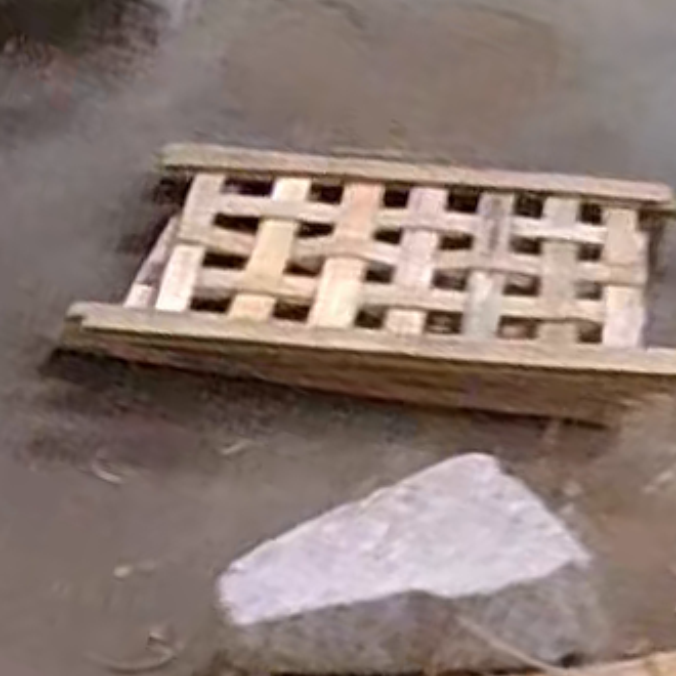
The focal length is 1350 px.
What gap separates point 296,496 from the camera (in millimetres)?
900

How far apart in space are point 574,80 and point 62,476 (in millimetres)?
634

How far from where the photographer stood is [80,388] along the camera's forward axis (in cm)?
96.2

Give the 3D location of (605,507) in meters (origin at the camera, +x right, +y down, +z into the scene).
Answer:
(0.177, 0.112, 0.886)

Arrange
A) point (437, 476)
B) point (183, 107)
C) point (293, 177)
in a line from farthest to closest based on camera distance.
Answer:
point (183, 107) → point (293, 177) → point (437, 476)

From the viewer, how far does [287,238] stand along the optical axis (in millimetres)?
1023

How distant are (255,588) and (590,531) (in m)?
0.23

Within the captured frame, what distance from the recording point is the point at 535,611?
0.77m

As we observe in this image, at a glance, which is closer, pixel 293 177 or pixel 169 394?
pixel 169 394

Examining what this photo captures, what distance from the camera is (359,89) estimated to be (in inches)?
49.89

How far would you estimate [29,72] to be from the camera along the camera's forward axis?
4.097 ft

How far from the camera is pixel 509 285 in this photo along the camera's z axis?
0.98 metres

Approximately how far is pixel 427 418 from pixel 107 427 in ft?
0.72

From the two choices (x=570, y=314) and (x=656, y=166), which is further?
(x=656, y=166)

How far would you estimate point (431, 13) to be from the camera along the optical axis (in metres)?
1.35

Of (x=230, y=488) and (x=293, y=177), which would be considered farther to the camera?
(x=293, y=177)

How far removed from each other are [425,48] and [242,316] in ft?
1.52

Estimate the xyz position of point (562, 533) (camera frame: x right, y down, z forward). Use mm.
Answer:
(134, 117, 802)

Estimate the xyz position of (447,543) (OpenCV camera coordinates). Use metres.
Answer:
(0.065, 0.122, 0.796)

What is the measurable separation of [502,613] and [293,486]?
190mm

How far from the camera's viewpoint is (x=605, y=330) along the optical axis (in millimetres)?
938

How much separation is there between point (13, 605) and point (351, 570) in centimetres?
22.1

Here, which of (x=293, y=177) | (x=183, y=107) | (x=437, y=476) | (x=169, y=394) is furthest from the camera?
(x=183, y=107)
